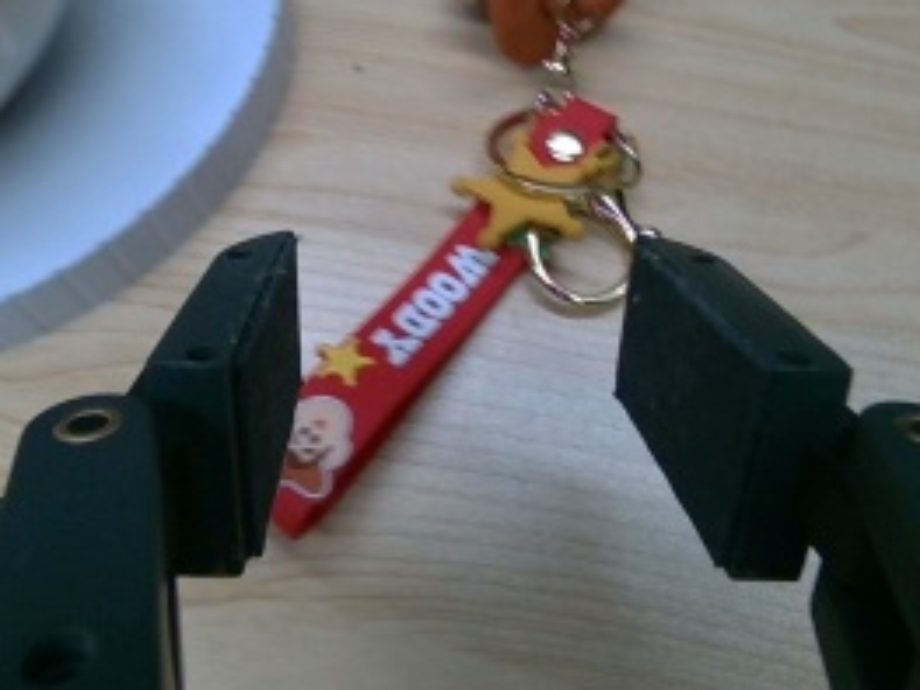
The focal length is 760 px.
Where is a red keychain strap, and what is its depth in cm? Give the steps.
Location: (372, 373)
Edges: (348, 339), (416, 394)
Span in the image = sqrt((416 - 348)^2 + (394 - 339)^2) = 87 px
True span ≈ 1.6 cm
Depth = focal length * true span / span in the image = 760 * 1.6 / 87 = 14.0 cm
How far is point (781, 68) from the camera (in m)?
0.177
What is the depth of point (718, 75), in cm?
17.7
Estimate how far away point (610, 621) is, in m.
0.123
